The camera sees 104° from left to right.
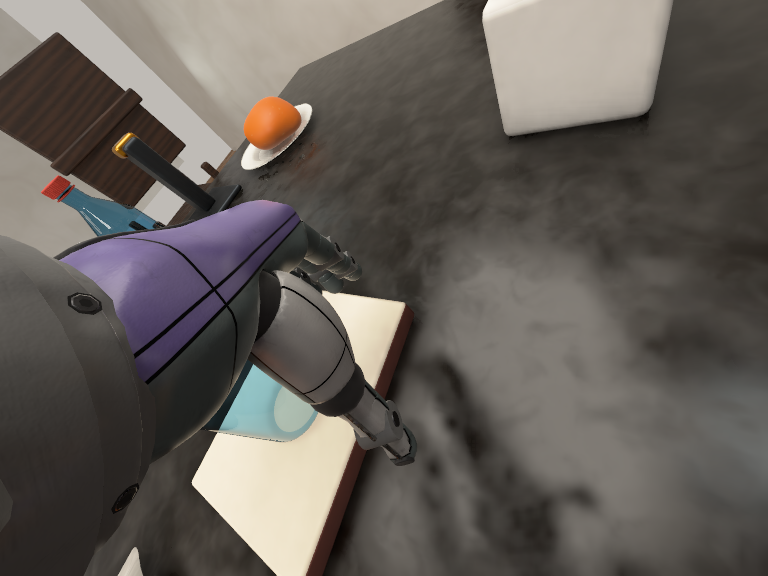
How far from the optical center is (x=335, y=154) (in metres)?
0.542

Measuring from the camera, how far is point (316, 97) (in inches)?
29.33

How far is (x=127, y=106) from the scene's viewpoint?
45.97 inches

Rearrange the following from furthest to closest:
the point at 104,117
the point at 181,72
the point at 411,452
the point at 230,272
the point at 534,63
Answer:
the point at 181,72, the point at 104,117, the point at 534,63, the point at 411,452, the point at 230,272

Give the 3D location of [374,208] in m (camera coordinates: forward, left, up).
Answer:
(0.407, 0.013, 0.107)

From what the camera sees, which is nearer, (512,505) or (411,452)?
(411,452)

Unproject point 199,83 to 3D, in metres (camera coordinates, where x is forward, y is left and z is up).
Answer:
(2.808, 1.718, 1.905)

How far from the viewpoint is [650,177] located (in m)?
0.249

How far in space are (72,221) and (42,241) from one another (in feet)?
1.212

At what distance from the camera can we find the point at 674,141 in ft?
0.834

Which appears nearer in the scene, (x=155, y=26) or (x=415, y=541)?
(x=415, y=541)

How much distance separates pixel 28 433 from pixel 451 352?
246 mm

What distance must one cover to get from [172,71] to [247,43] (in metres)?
1.153

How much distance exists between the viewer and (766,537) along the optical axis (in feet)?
0.457

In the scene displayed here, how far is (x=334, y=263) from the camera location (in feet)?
0.586

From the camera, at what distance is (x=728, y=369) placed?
6.78 inches

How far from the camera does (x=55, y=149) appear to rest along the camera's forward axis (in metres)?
1.044

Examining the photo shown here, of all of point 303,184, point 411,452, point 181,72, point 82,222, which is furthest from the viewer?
point 82,222

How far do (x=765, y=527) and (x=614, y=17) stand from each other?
0.327 metres

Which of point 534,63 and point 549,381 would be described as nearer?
point 549,381

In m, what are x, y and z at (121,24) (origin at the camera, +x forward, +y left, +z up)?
(2.550, 2.220, 2.229)

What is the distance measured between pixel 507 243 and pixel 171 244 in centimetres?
27.2

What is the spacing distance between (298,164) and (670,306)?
0.594 m
